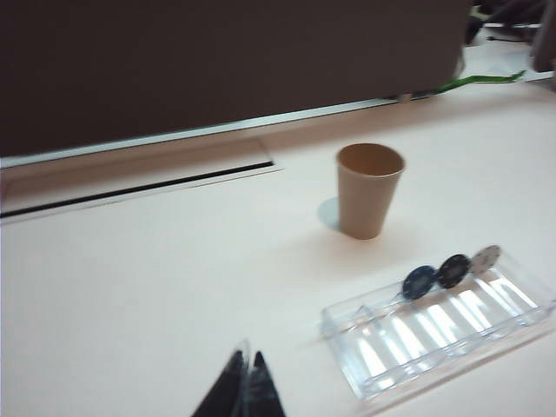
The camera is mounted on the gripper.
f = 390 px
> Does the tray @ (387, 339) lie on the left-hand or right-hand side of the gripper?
right
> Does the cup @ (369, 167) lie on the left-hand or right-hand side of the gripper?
right
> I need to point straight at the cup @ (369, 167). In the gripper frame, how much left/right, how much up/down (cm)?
right 10.5, down 10.2
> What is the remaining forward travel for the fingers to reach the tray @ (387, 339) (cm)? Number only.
18.6
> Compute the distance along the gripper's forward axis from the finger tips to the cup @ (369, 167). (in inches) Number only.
14.4
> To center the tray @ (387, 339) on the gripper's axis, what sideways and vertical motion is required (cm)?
right 9.7, down 18.9
